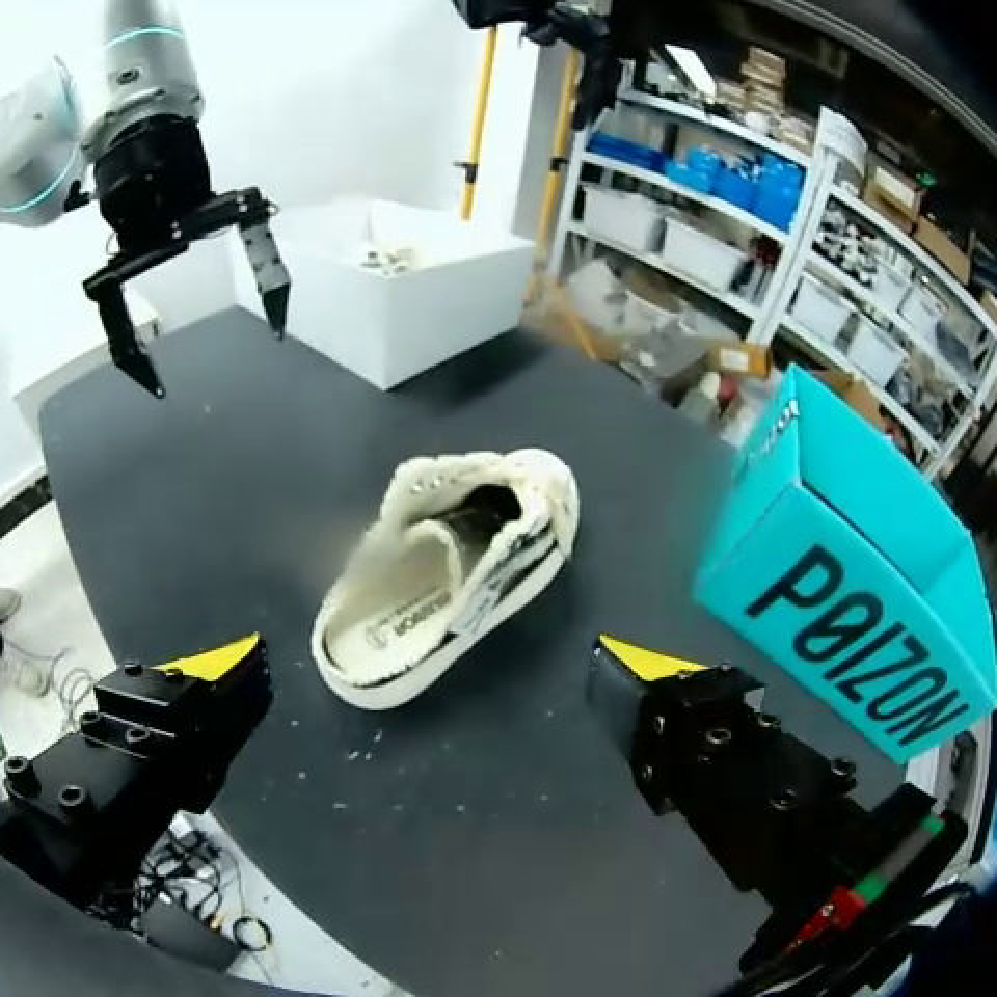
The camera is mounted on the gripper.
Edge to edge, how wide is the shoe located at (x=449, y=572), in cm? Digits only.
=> 11.5
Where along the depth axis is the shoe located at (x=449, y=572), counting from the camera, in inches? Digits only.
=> 10.6
